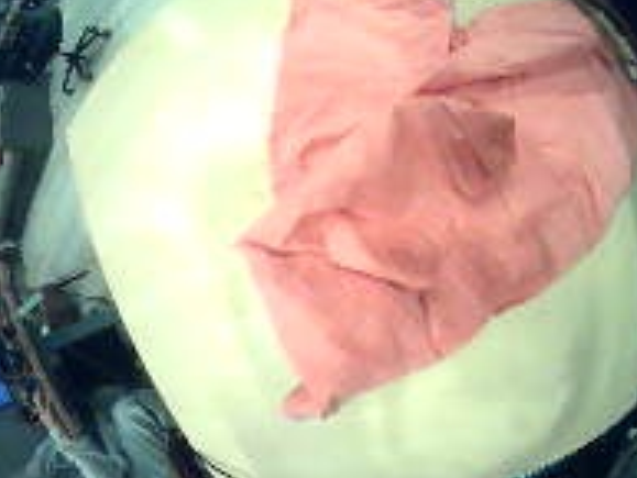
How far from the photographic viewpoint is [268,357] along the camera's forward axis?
0.767 ft

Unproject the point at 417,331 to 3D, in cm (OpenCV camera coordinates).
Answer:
(6.6, 5.7, 15.0)

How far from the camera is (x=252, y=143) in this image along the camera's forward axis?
22.1 cm

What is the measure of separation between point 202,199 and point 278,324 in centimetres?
16.7

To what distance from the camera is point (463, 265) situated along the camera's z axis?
0.536ft

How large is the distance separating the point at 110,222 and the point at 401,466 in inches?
19.79

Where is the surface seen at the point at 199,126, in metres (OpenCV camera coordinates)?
(-0.118, -0.123, 0.233)

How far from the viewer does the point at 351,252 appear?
0.502 feet

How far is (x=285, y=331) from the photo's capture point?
137 mm

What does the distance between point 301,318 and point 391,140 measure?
0.388 feet

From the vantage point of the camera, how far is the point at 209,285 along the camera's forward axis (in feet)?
0.802

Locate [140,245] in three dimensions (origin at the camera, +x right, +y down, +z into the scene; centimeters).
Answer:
(-22.7, 0.0, 26.8)

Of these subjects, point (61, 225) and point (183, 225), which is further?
point (61, 225)

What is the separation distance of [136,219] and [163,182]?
0.223 feet

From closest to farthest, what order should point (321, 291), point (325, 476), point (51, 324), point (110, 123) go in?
point (321, 291)
point (325, 476)
point (110, 123)
point (51, 324)

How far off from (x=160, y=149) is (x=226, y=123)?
95 millimetres

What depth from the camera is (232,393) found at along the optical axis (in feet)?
0.819

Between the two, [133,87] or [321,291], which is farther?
[133,87]

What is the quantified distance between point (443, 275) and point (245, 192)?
17.9 cm

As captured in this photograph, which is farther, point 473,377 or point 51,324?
point 51,324

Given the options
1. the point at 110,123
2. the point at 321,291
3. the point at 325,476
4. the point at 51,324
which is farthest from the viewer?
the point at 51,324

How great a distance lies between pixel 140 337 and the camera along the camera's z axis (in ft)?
0.938

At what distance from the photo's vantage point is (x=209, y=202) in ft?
0.777
